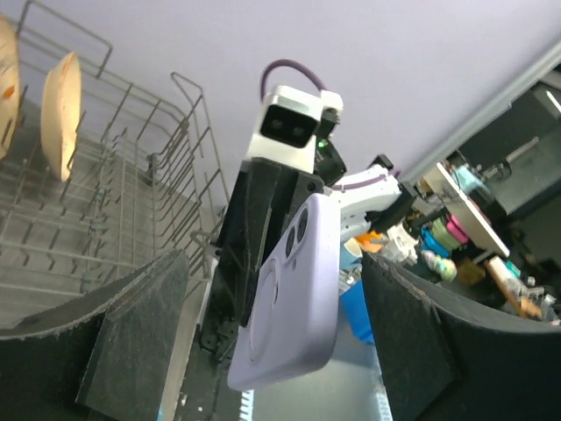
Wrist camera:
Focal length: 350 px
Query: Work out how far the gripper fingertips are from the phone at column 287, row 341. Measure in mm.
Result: about 36 mm
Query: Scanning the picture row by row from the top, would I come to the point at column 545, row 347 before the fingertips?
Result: no
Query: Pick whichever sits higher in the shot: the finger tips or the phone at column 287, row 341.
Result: the finger tips
